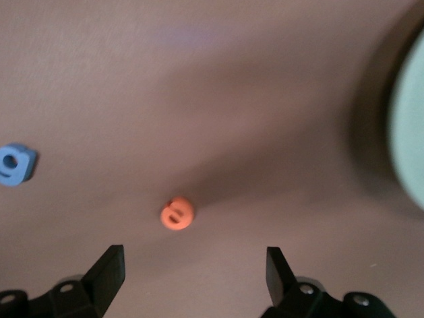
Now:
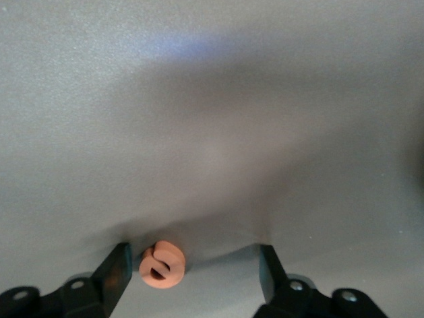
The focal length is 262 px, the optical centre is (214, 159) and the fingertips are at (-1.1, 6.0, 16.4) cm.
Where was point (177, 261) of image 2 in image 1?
[188, 210]
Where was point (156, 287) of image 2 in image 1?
[172, 229]
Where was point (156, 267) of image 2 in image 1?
[173, 215]
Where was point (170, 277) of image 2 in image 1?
[182, 221]
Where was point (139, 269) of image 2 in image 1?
[161, 217]
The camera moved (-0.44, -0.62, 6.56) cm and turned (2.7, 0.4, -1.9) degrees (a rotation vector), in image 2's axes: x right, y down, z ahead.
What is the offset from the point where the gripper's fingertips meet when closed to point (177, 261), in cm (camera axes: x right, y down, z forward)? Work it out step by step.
Same point in image 1: (188, 210)
Lens distortion: small
Corrected for the turn = (188, 210) rotated by (-2.7, -0.4, 1.9) degrees = (184, 222)
Shift in y = 222 − 261 = -39 px
Pixels from centre = 222 − 159 = 63 px
Depth = (focal length × move down − pixels from centre × move ahead) ÷ shift = (262 × (-0.62) − 63 × 6.56) ÷ (-39) = (-162.44 − 413.28) ÷ (-39) = -575.72 ÷ (-39) = 14.8 cm
Right of the camera = (x − centre x) × depth ÷ focal length = (177 − 214) × 14.8 ÷ 262 = -2.1 cm
Down from the camera = (y − centre y) × depth ÷ focal length = (261 − 159) × 14.8 ÷ 262 = 5.8 cm
Offset = (right, down, depth) − fingertips = (-2.1, 5.8, 14.8) − (-1.1, 6.0, 16.4) = (-1.0, -0.2, -1.6) cm
Between the fingers? yes
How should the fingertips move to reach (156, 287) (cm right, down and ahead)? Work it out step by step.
Same point in image 1: (172, 229)
Lens distortion: small
Corrected for the turn = (172, 229) rotated by (-2.7, -0.4, 1.9) degrees = (167, 241)
Shift in y = 241 − 287 = -46 px
Pixels from centre = 241 − 159 = 82 px
Depth = (focal length × move down − pixels from centre × move ahead) ÷ shift = (262 × (-0.62) − 82 × 6.56) ÷ (-46) = (-162.44 − 537.92) ÷ (-46) = -700.36 ÷ (-46) = 15.2 cm
Right of the camera = (x − centre x) × depth ÷ focal length = (156 − 214) × 15.2 ÷ 262 = -3.4 cm
Down from the camera = (y − centre y) × depth ÷ focal length = (287 − 159) × 15.2 ÷ 262 = 7.4 cm
Offset = (right, down, depth) − fingertips = (-3.4, 7.4, 15.2) − (-1.1, 6.0, 16.4) = (-2.3, 1.4, -1.2) cm
Between the fingers? maybe
